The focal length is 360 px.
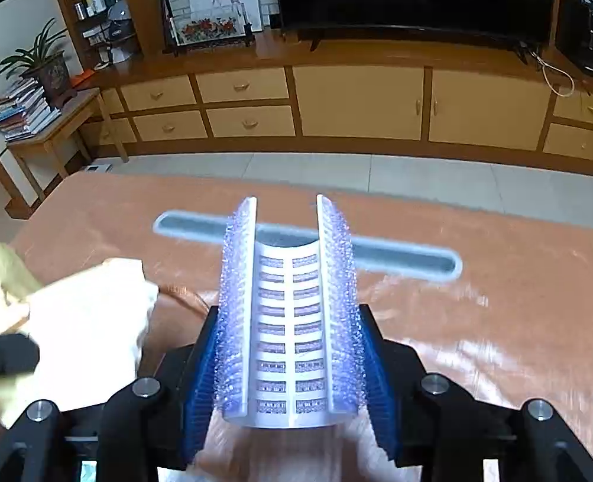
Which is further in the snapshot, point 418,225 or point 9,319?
point 418,225

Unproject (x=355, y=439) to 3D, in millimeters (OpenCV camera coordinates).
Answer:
(35, 117, 190)

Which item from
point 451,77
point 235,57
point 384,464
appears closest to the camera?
point 384,464

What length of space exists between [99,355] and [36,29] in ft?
7.204

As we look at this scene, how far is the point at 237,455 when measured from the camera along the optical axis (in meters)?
0.191

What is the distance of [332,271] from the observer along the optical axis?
0.109m

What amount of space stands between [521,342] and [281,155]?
162.0 cm

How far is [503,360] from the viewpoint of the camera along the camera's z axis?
205mm

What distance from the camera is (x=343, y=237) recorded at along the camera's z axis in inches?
4.74

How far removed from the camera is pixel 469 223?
28.6cm

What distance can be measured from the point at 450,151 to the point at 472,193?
0.799ft

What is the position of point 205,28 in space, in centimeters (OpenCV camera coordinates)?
(-45.0, -105.3, 154.2)

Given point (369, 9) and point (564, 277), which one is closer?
point (564, 277)

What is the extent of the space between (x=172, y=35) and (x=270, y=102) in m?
0.706

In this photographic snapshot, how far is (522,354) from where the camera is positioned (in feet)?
0.668

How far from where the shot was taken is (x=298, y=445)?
19.2 centimetres

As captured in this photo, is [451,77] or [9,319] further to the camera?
[451,77]

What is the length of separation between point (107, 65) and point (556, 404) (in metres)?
2.449

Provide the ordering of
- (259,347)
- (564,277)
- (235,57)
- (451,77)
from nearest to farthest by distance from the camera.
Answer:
(259,347) → (564,277) → (451,77) → (235,57)

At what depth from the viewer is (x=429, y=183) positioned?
1479mm

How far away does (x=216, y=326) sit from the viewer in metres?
0.101

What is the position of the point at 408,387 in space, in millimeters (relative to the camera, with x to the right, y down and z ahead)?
(27, 35, 80)

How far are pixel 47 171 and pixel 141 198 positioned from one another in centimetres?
182.0
